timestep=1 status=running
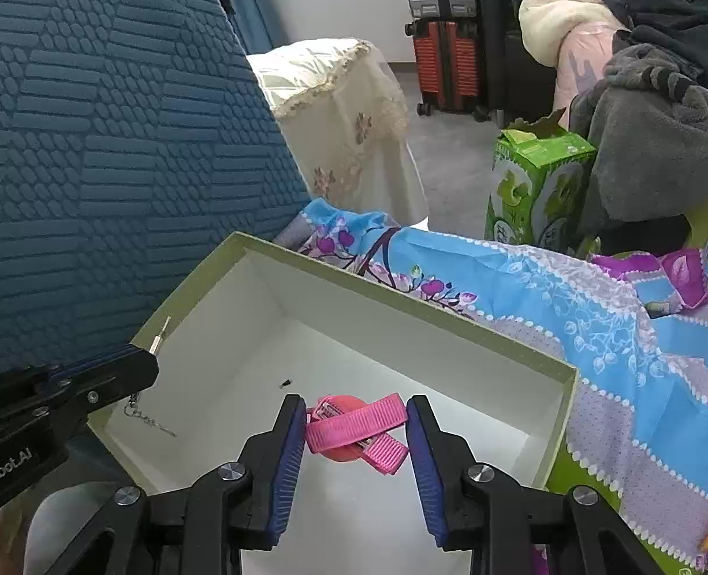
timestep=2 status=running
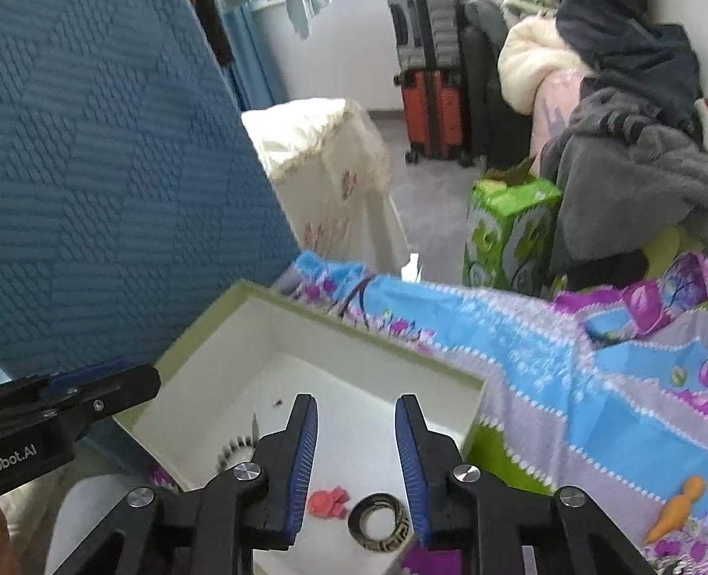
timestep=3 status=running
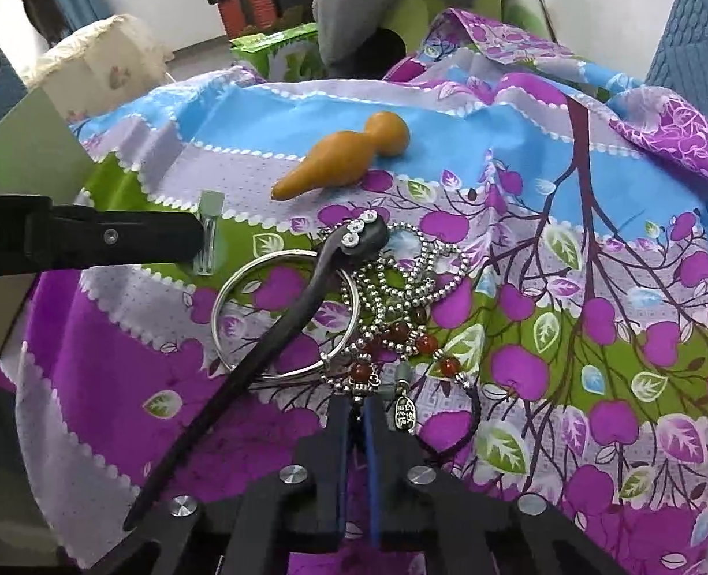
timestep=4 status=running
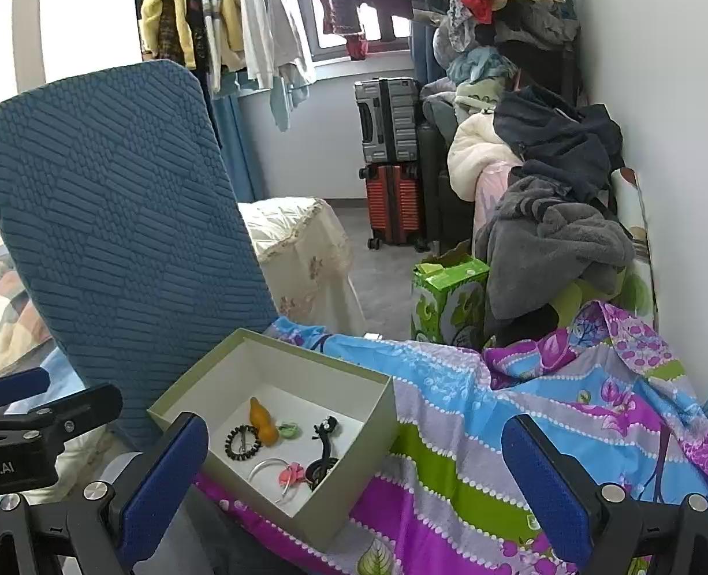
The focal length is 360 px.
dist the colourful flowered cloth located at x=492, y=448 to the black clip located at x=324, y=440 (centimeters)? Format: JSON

{"estimate_cm": 20.7}

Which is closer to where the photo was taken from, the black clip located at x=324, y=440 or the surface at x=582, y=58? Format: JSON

{"estimate": "black clip located at x=324, y=440"}

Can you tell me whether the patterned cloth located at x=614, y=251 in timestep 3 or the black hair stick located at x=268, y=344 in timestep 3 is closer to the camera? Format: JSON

{"estimate": "black hair stick"}

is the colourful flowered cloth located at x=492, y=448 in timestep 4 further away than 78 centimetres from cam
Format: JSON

{"estimate": false}

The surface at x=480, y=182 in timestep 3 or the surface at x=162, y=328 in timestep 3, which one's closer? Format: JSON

{"estimate": "surface at x=162, y=328 in timestep 3"}

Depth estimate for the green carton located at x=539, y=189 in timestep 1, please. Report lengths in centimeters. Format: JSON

{"estimate_cm": 54.0}

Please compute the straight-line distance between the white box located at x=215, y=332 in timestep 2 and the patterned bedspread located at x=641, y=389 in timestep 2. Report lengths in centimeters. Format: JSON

{"estimate_cm": 43.0}

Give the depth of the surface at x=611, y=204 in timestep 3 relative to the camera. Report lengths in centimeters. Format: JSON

{"estimate_cm": 16.9}

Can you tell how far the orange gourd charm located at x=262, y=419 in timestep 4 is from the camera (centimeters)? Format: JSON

{"estimate_cm": 43.8}

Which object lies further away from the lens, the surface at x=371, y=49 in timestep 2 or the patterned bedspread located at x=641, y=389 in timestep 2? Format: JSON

{"estimate": "surface at x=371, y=49 in timestep 2"}

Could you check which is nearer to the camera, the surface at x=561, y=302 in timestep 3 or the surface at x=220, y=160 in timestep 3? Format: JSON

{"estimate": "surface at x=561, y=302 in timestep 3"}

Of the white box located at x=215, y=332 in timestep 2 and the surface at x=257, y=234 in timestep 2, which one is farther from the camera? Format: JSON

{"estimate": "surface at x=257, y=234 in timestep 2"}

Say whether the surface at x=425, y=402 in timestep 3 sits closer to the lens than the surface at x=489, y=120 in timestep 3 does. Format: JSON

{"estimate": true}

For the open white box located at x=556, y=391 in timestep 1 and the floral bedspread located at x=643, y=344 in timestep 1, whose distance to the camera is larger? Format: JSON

{"estimate": "floral bedspread"}

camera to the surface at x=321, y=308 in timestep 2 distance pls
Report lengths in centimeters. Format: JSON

{"estimate_cm": 41.5}

